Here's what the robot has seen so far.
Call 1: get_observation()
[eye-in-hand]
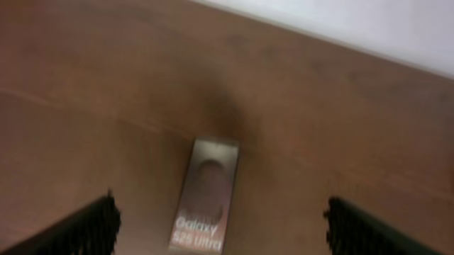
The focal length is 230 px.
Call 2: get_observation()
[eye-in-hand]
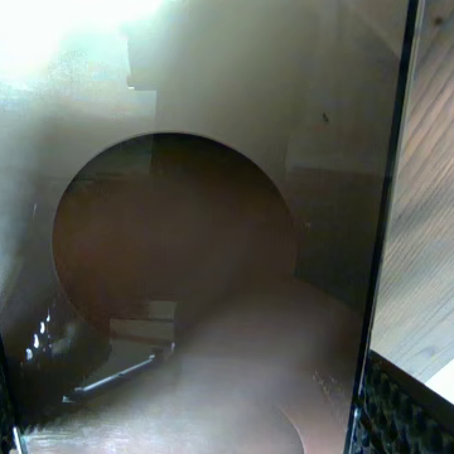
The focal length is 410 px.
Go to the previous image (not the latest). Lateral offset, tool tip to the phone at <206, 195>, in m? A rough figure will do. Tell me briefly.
Maybe 0.03 m left.
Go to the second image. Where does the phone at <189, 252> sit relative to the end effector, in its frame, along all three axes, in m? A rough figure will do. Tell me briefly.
Shift 0.00 m right, 0.03 m up and 0.00 m back.
